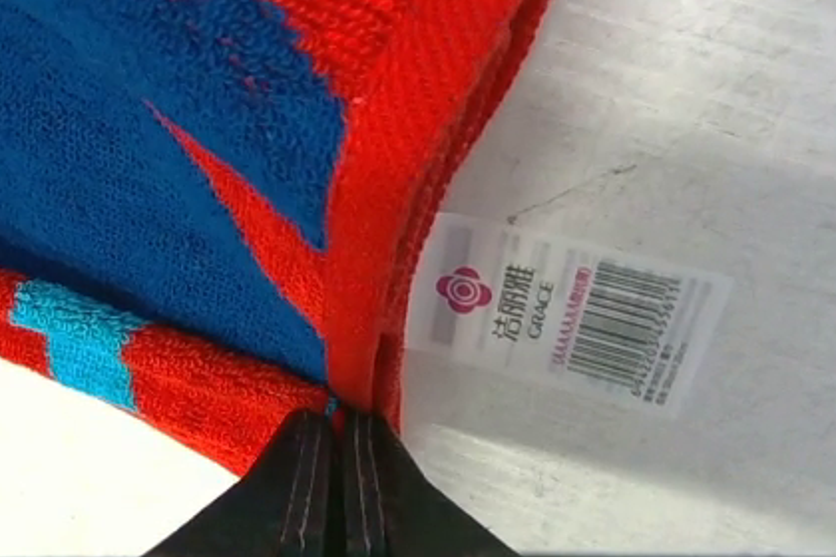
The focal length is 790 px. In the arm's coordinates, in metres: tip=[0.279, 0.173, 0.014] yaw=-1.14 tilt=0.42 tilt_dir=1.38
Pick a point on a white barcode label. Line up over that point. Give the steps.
White barcode label: pixel (590, 319)
Where the gripper would land: (345, 383)
Error right in the picture ≈ 0.043 m
Error up in the picture ≈ 0.027 m
Picture right, in the arm's axes = (cos(yaw), sin(yaw)) = (cos(-1.14), sin(-1.14)) = (0.418, -0.909)
Picture up, in the arm's axes = (-sin(yaw), cos(yaw)) = (0.909, 0.418)
Move = error right × picture right + error up × picture up = 0.043 × (0.418, -0.909) + 0.027 × (0.909, 0.418) = (0.043, -0.028) m
Target = tip + move = (0.279, 0.173) + (0.043, -0.028) = (0.322, 0.145) m
Length of the move = √(0.043² + (-0.028)²) = 0.051 m
Lined up before moving (within 0.02 m)? 0.051 ≥ 0.02, so no
